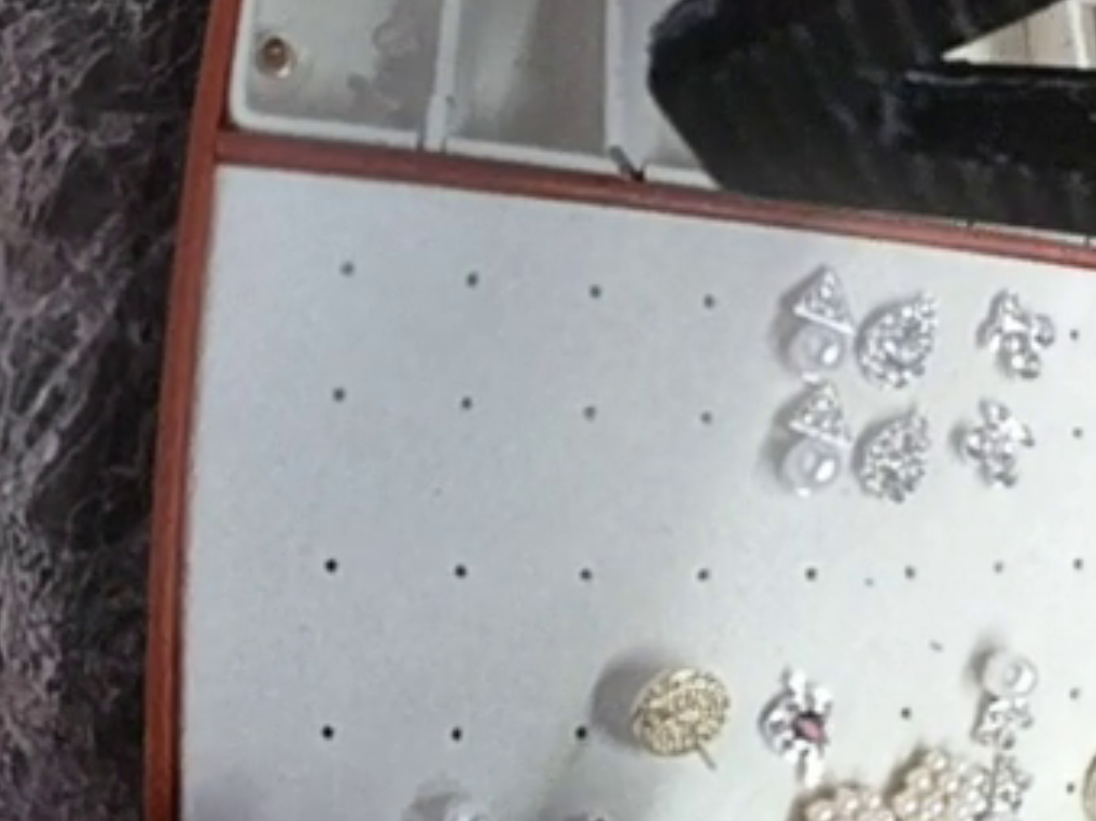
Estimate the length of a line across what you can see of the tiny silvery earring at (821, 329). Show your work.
Real size ≈ 1.4 cm
Opposite edges: (821, 269), (821, 376)
Apparent size = 376 − 269 = 107 px
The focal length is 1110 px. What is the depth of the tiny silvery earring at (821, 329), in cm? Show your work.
Depth = focal length × real size ÷ apparent size = 1110 × 1.4 ÷ 107 = 14.5 cm
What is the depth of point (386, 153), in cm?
12.6
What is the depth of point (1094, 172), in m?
0.072
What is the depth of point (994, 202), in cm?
7.7
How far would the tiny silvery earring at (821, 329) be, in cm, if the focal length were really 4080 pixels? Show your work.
Depth = focal length × real size ÷ apparent size = 4080 × 1.4 ÷ 107 = 53.4 cm
